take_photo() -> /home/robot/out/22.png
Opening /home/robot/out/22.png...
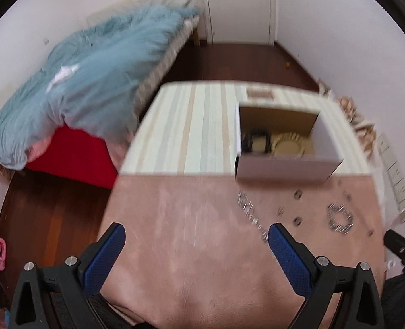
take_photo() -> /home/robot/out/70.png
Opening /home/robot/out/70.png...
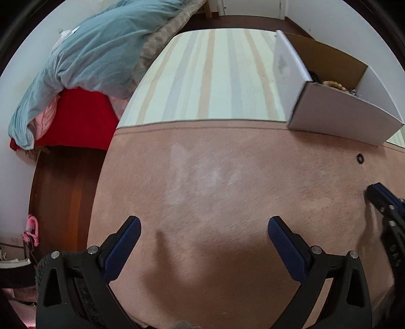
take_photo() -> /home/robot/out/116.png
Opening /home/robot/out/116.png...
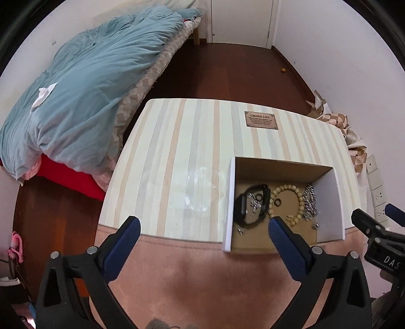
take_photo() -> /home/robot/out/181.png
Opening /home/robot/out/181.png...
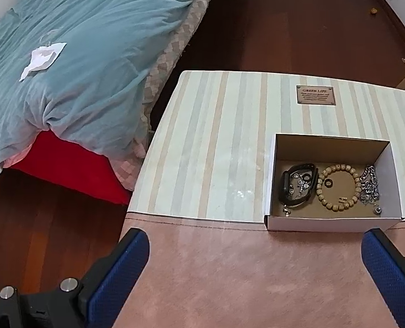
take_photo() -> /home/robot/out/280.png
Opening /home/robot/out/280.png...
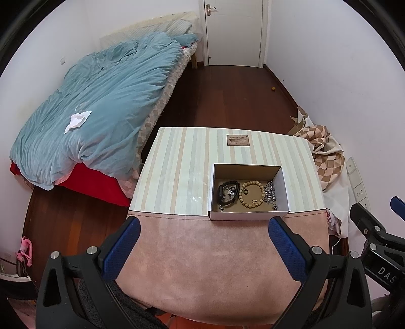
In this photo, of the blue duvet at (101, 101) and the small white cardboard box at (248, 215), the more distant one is the blue duvet.
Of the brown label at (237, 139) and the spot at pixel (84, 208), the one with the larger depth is the spot at pixel (84, 208).
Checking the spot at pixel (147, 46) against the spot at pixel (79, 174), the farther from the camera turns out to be the spot at pixel (147, 46).
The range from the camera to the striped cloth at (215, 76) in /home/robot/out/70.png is 19.4 cm.
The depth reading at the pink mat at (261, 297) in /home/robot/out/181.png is 30.6 cm.
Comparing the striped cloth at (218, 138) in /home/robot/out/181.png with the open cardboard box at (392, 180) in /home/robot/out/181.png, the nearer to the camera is the open cardboard box.
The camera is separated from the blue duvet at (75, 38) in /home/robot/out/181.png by 44.9 cm.
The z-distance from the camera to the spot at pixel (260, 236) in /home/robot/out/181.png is 34.8 cm.
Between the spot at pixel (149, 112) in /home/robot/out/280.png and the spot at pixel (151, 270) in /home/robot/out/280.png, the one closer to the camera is the spot at pixel (151, 270) in /home/robot/out/280.png.
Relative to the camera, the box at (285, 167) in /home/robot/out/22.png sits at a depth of 24.6 cm.
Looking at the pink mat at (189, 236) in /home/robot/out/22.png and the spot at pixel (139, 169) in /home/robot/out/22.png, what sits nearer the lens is the pink mat at (189, 236) in /home/robot/out/22.png.
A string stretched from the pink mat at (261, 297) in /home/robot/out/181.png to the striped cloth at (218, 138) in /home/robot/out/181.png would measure 26.6 cm.
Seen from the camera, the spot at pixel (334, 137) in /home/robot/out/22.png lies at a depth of 33.2 cm.
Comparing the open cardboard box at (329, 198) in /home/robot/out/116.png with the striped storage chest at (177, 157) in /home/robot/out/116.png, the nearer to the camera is the open cardboard box.
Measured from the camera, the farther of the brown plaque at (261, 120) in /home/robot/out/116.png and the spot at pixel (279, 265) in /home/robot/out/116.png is the brown plaque at (261, 120) in /home/robot/out/116.png.
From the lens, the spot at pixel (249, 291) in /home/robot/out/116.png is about 17.8 cm away.
